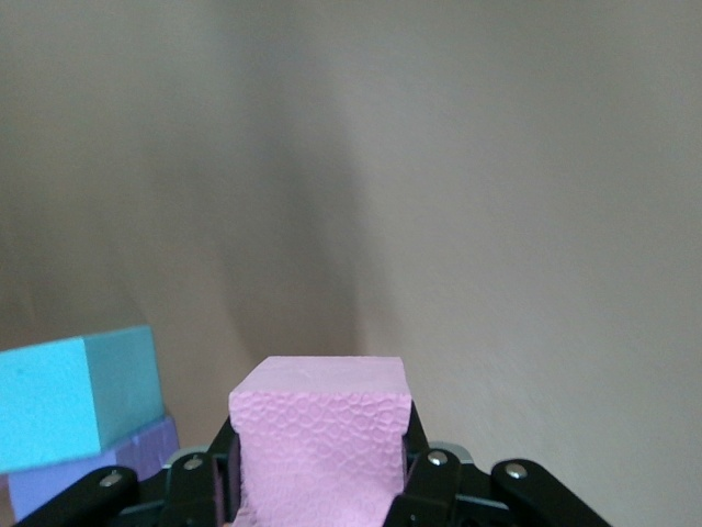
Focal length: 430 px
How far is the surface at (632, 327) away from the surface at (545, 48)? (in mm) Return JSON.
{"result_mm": 177}
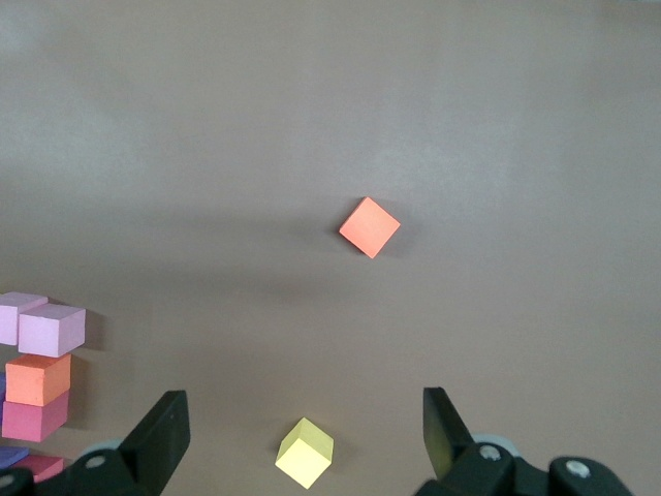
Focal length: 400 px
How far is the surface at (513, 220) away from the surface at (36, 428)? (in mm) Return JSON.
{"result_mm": 791}
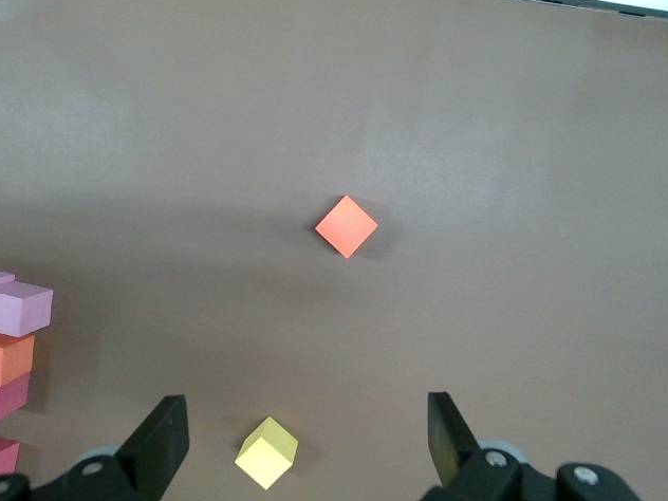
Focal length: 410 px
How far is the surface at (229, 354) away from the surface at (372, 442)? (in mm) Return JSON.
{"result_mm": 266}
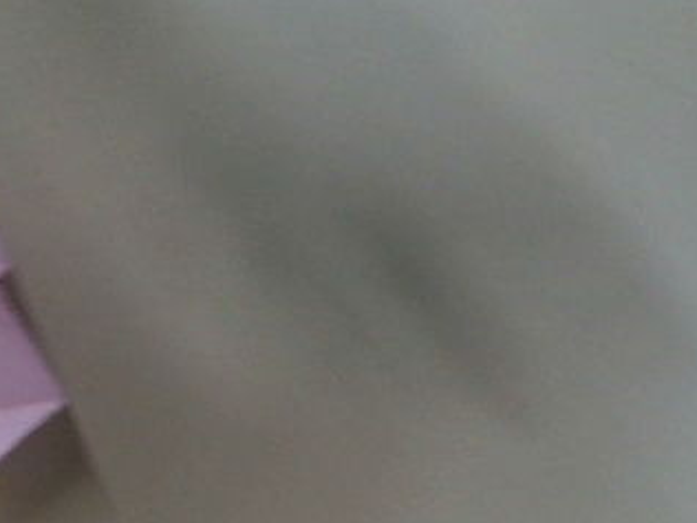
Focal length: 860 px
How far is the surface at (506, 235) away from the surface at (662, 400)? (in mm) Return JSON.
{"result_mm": 75}
